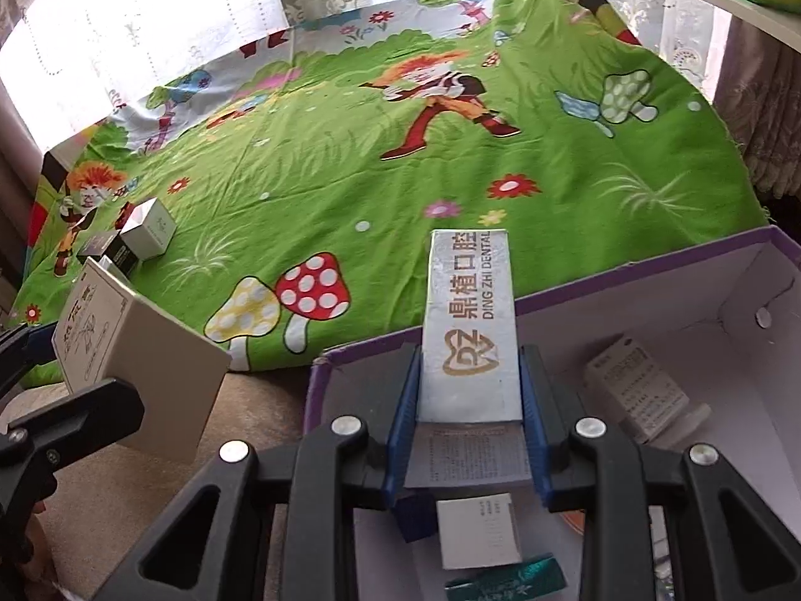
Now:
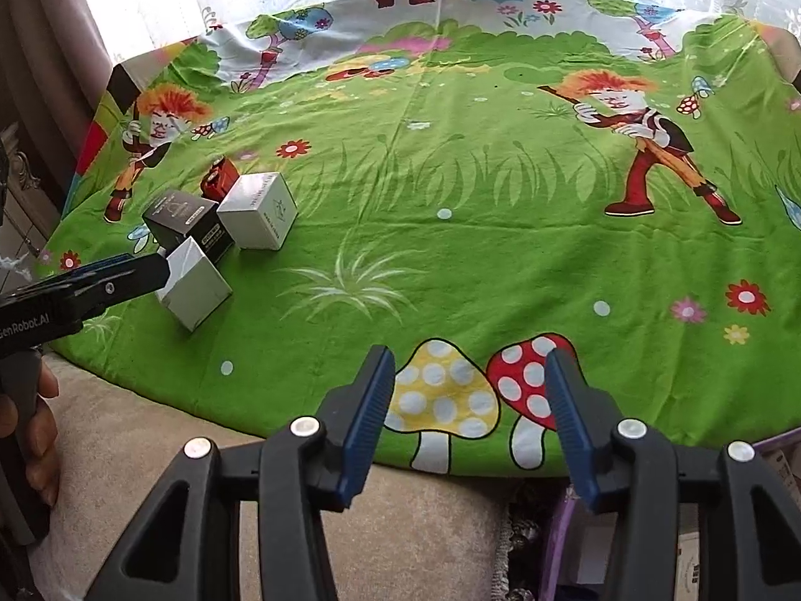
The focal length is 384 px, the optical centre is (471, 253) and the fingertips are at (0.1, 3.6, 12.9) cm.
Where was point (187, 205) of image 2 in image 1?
[103, 238]
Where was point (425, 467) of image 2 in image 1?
[236, 366]
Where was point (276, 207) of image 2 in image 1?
[157, 222]
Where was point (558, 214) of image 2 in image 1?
[343, 171]
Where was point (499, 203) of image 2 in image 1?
[303, 177]
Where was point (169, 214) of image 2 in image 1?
[92, 247]
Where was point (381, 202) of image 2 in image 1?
[227, 202]
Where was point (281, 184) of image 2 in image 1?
[160, 206]
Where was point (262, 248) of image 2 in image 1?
[154, 255]
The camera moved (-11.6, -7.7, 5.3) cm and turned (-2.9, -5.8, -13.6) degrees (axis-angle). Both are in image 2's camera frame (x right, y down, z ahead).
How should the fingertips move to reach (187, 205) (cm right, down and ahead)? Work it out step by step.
Match in image 1: (103, 238)
Lens distortion: too large to triangulate
Estimated depth ≈ 23.5 cm
Right of the camera ≈ -22.0 cm
Down from the camera ≈ -3.7 cm
Offset = (right, down, depth) - fingertips = (-22.0, -3.7, 23.5) - (0.1, 3.6, 12.9) = (-22.1, -7.3, 10.6) cm
Between the fingers? no
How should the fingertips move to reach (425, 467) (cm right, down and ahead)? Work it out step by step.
Match in image 1: (236, 366)
Lens distortion: too large to triangulate
Estimated depth ≈ 16.3 cm
Right of the camera ≈ -2.2 cm
Down from the camera ≈ 10.3 cm
Offset = (right, down, depth) - fingertips = (-2.2, 10.3, 16.3) - (0.1, 3.6, 12.9) = (-2.3, 6.7, 3.4) cm
Between the fingers? no
